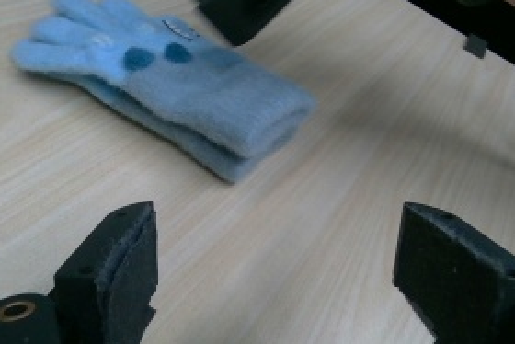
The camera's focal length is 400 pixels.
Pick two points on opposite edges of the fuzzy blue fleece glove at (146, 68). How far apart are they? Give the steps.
Physical span ≈ 12.7 cm
Edge pixels: (51, 17), (282, 143)
Span in pixels = √((282 − 51)² + (143 − 17)²) = 263 px
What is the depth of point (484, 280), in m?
0.070
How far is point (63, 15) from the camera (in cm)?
20.0
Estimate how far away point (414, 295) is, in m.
0.089
